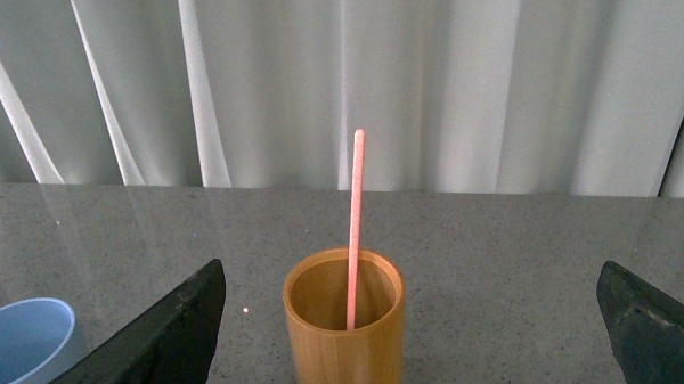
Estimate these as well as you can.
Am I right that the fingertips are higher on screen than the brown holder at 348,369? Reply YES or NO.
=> YES.
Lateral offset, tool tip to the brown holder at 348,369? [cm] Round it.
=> That's 2 cm to the left.
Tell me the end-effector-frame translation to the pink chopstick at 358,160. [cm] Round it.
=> Go 1 cm to the left, 9 cm down and 21 cm forward.
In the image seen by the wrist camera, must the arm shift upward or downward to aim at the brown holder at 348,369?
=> Shift down.
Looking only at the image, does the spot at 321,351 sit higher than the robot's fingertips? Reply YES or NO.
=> NO.
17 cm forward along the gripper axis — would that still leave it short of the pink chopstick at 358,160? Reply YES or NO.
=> YES
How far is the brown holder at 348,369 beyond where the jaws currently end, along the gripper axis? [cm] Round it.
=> 11 cm ahead.
